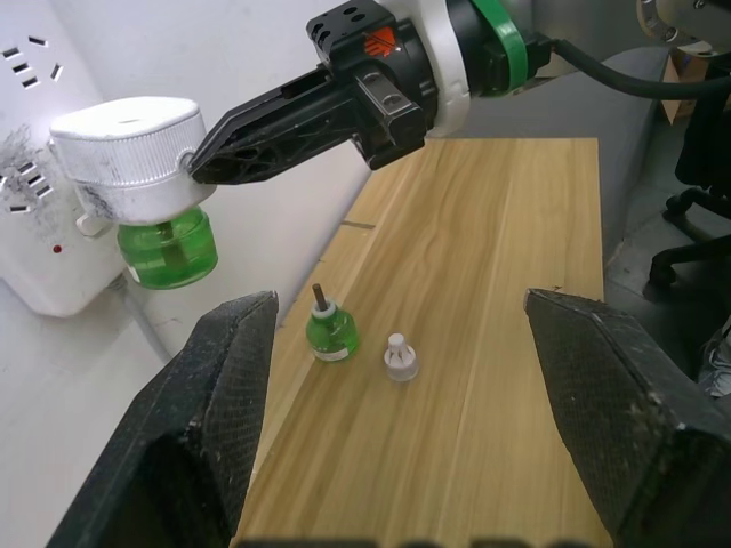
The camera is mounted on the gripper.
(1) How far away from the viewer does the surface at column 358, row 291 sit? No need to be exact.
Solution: approximately 46 cm
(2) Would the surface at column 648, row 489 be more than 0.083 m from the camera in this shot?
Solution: no
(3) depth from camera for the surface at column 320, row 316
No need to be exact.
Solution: approximately 38 cm
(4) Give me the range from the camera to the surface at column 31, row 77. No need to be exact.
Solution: approximately 20 cm
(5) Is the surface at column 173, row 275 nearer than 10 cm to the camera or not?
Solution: no
